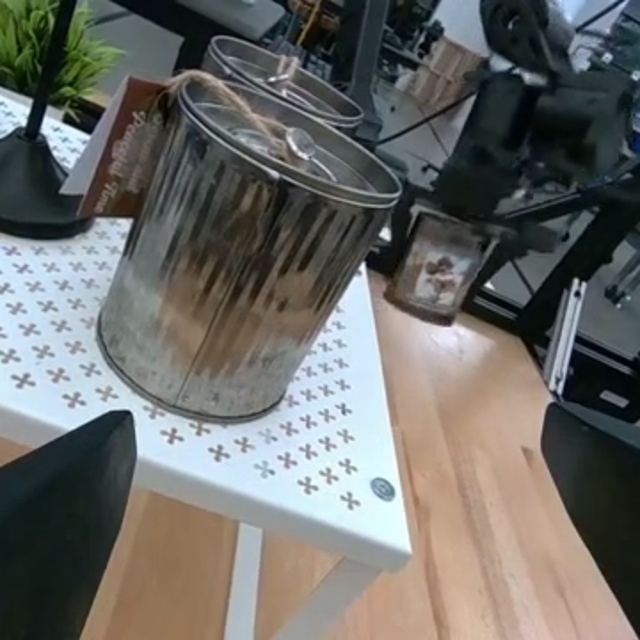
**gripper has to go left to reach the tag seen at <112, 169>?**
yes

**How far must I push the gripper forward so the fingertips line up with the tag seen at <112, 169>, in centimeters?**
About 9.5 cm along the axis.

